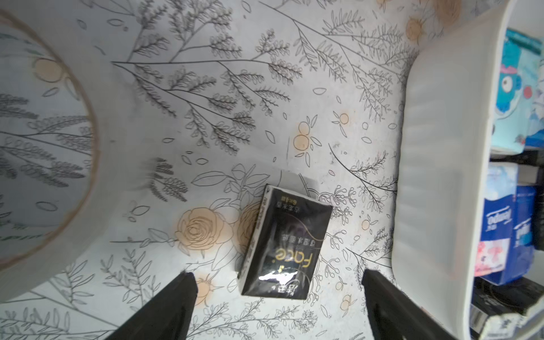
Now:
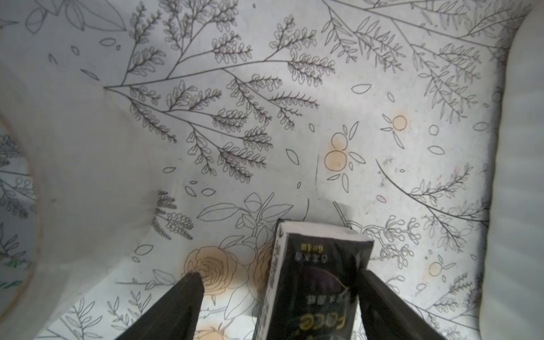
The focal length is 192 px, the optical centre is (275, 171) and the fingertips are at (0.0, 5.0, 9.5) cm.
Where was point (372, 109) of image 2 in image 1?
[326, 106]
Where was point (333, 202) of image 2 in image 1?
[299, 173]
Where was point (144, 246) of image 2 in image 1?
[141, 207]
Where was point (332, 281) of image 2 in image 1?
[301, 227]
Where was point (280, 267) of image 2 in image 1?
[265, 213]
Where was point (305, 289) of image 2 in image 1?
[281, 229]
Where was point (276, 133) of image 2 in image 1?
[258, 117]
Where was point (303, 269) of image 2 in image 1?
[281, 214]
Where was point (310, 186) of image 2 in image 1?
[283, 160]
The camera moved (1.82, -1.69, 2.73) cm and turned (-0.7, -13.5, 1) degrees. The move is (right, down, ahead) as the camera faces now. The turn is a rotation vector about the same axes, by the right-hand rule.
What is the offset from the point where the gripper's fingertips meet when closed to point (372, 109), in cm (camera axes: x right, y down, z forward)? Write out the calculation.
In image 1: (326, 106)
Lens distortion: small, but non-square pixels can throw off triangulation
Depth ≈ 10.6 cm
Right of the camera ≈ 5.4 cm
Down from the camera ≈ -3.2 cm
Offset = (right, down, depth) − fingertips = (5.4, -3.2, 10.6) − (0.0, 5.0, 9.5) = (5.4, -8.2, 1.1) cm
Would closing now pinch that exact spot? no
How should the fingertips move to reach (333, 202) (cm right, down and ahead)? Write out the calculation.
In image 1: (299, 173)
Lens distortion: small
Corrected for the turn = (299, 173) rotated by (0.7, 13.5, -1) degrees = (347, 170)
Disparity in y = 170 − 202 = -32 px
Pixels from centre = 170 − 171 = -1 px
Depth = (focal length × move down − pixels from centre × move ahead) / disparity = (192 × (-1.69) − (-1) × 2.73) / (-32) = (-324.48 − (-2.73)) / (-32) = -321.75 / (-32) = 10.1 cm
Right of the camera = (x − centre x) × depth / focal length = (333 − 275) × 10.1 / 192 = 3.1 cm
Down from the camera = (y − centre y) × depth / focal length = (202 − 171) × 10.1 / 192 = 1.6 cm
Offset = (right, down, depth) − fingertips = (3.1, 1.6, 10.1) − (0.0, 5.0, 9.5) = (3.1, -3.4, 0.6) cm
Would closing now pinch that exact spot? no
